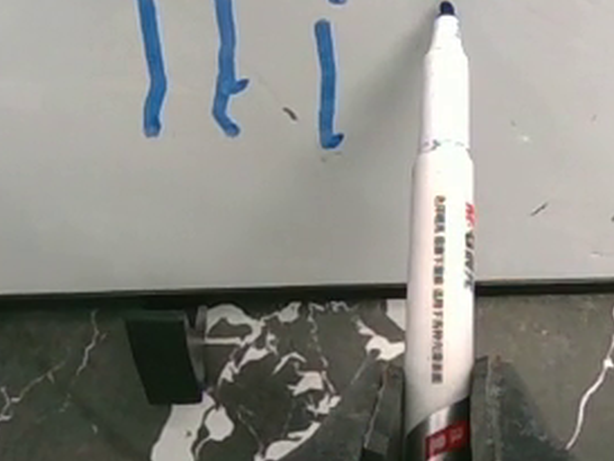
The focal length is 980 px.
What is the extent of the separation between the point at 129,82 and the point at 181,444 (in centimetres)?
10.9

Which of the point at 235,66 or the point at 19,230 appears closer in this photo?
the point at 235,66

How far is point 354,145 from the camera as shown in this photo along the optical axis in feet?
0.67

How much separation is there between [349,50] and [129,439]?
0.13 metres

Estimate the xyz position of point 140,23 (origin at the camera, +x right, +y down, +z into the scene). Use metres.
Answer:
(-0.028, -0.036, 0.181)

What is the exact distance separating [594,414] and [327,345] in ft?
0.25

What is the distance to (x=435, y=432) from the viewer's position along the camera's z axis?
0.433 ft

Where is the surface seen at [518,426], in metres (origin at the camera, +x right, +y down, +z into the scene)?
(0.024, 0.023, 0.110)

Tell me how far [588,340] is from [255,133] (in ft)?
0.39

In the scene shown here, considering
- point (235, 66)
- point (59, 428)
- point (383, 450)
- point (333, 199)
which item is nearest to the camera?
point (383, 450)

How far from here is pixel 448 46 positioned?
0.544ft

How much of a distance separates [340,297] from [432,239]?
10.1 centimetres

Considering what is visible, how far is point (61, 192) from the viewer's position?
21.3cm

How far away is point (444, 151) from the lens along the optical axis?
0.503 ft

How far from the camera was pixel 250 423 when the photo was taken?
262mm

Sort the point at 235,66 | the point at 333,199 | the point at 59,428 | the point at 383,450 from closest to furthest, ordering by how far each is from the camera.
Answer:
the point at 383,450 → the point at 235,66 → the point at 333,199 → the point at 59,428

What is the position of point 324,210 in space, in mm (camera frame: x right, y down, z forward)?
(5, -4, 218)

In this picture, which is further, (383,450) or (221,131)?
(221,131)

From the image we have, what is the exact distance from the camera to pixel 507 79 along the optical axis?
0.19 meters

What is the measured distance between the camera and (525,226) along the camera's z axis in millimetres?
223

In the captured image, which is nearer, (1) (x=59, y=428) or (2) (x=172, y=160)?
(2) (x=172, y=160)

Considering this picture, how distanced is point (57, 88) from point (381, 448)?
0.360 ft

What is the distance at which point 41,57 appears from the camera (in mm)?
187
